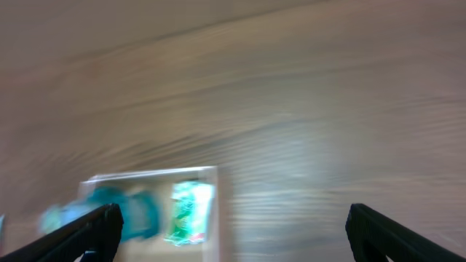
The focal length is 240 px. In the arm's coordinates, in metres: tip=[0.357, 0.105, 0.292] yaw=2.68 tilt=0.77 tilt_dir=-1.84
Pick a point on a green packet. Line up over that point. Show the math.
Green packet: pixel (193, 192)
Spot straight below the gripper: (266, 211)
Error right in the image ≈ -0.116 m
Error up in the image ≈ 0.029 m
Image right, in the arm's axes = (cos(yaw), sin(yaw)) = (cos(2.68), sin(2.68)) = (-0.895, 0.445)
Image up, in the arm's axes = (-sin(yaw), cos(yaw)) = (-0.445, -0.895)
Move = error right × image right + error up × image up = -0.116 × (-0.895, 0.445) + 0.029 × (-0.445, -0.895) = (0.091, -0.078) m
New position = tip + move = (0.357, 0.105) + (0.091, -0.078) = (0.448, 0.027) m
Distance to move = √(0.091² + (-0.078)²) = 0.120 m
Lined up before the move (within 0.02 m)? 0.120 ≥ 0.02, so no
